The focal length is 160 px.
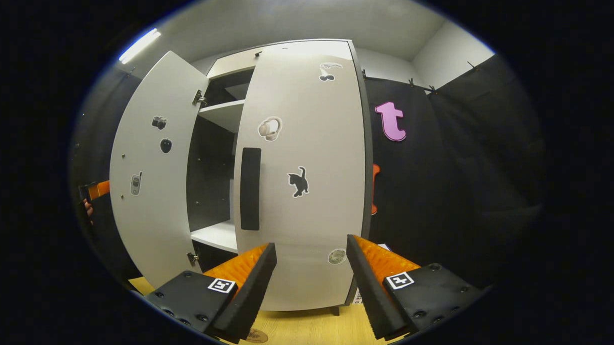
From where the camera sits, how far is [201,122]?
440 millimetres

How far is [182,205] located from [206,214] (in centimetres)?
13.7

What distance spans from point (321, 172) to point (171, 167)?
1.331ft

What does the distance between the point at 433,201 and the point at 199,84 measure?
1.244 meters

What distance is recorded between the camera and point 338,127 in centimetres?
31.6

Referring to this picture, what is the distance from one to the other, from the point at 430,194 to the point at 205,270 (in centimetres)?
116.7

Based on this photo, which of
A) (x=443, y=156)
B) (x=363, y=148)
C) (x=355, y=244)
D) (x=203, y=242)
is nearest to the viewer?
(x=355, y=244)

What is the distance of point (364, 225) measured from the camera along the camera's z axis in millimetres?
292

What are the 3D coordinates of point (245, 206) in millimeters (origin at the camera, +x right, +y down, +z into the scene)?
(-113, 71, 272)

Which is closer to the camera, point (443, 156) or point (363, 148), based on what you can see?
point (363, 148)

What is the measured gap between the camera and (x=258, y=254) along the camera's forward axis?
0.389 ft

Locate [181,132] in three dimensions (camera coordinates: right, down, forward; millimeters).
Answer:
(-368, -134, 351)

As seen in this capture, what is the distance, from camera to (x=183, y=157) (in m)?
0.376

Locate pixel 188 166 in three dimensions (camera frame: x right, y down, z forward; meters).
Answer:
(-0.372, -0.021, 0.402)

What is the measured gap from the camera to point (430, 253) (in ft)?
2.130

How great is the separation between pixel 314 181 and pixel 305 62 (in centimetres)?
36.9

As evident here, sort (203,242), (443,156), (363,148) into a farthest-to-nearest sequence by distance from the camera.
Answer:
(443,156) > (203,242) > (363,148)

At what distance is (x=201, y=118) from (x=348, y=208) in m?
0.548

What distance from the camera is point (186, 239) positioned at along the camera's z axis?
365mm

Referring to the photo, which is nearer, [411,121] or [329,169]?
[329,169]

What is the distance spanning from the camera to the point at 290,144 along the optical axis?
31.9cm

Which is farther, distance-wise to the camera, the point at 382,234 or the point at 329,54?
the point at 382,234

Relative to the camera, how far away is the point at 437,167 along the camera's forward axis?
70.4 centimetres
